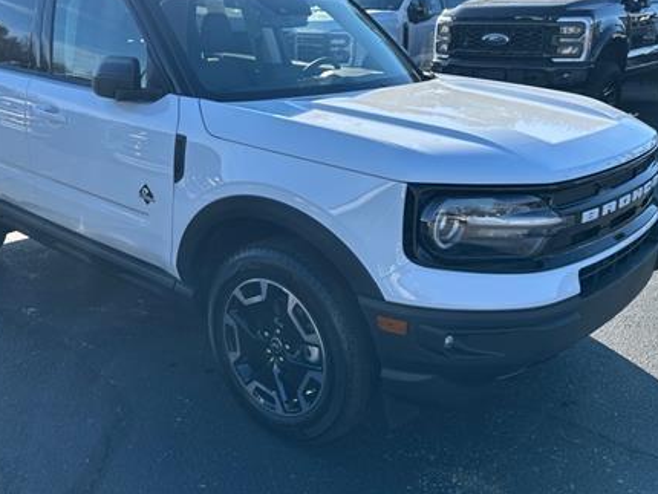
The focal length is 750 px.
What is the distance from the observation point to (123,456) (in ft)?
9.98

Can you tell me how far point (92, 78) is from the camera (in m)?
3.44

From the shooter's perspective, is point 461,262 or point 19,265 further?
point 19,265

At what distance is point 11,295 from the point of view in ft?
15.0

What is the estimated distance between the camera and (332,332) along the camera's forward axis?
2.80 m

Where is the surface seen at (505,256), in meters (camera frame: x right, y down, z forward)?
(0.61, 0.03, 2.63)

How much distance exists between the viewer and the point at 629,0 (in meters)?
8.98

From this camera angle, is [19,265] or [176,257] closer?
[176,257]

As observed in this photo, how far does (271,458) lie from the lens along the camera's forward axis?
10.1ft

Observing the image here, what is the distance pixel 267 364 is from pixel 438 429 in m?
0.81

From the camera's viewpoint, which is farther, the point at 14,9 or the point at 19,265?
the point at 19,265

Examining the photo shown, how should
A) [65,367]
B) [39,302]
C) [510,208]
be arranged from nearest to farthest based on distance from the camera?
[510,208], [65,367], [39,302]

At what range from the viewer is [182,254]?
332 cm

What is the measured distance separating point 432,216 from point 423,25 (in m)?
9.63

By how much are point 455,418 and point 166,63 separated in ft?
6.69

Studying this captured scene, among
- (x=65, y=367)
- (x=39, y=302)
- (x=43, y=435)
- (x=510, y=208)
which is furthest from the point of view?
(x=39, y=302)

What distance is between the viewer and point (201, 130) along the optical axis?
309cm

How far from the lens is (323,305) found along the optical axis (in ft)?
9.19

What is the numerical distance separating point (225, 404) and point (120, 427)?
1.59 ft

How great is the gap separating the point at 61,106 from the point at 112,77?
0.73m

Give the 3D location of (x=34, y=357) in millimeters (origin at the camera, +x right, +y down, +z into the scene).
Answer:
(-1521, 569, 3827)

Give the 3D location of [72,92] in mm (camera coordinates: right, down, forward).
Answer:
(-1297, -782, 3728)

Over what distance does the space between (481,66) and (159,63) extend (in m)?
5.80
